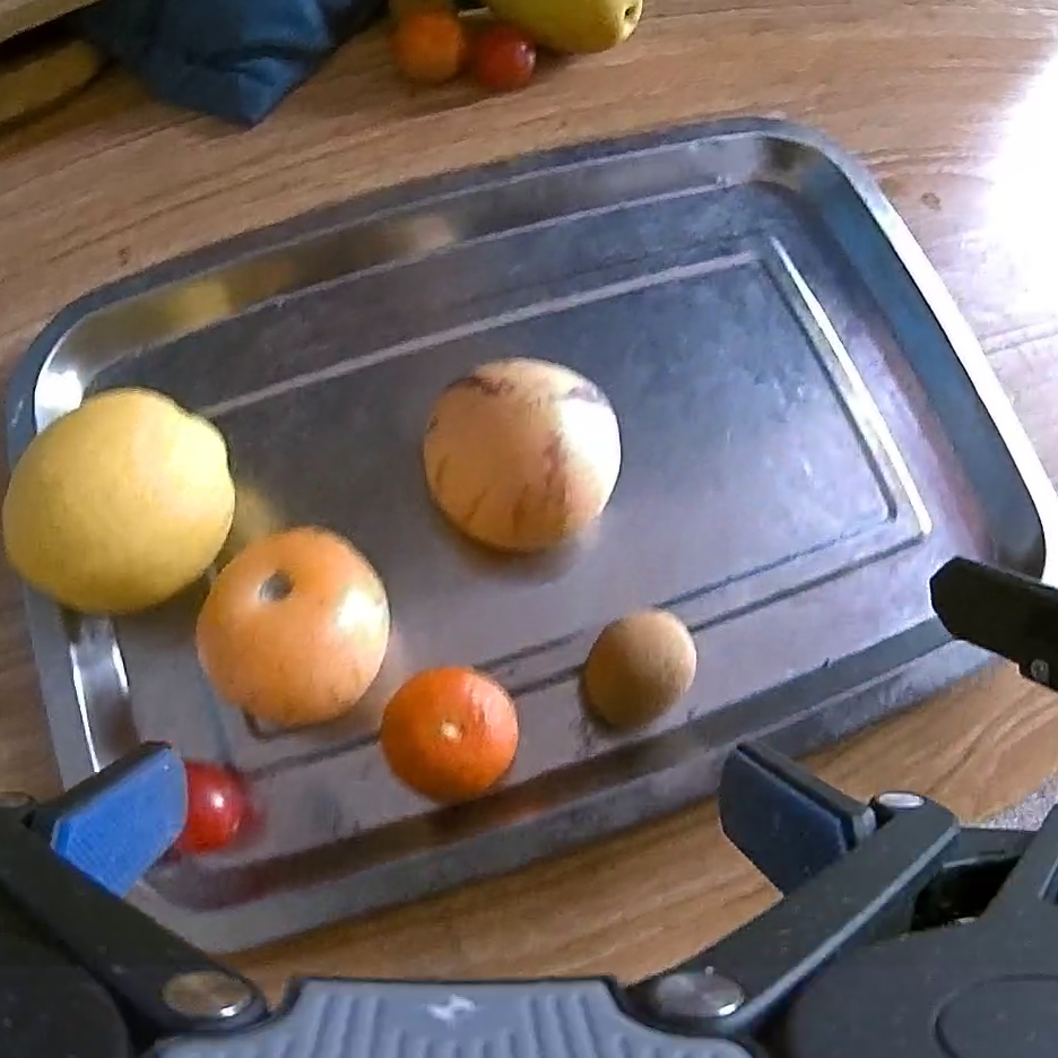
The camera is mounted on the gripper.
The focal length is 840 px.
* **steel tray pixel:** <999, 487>
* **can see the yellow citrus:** yes
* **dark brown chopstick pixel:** dark brown chopstick not found
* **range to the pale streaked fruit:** 8 inches
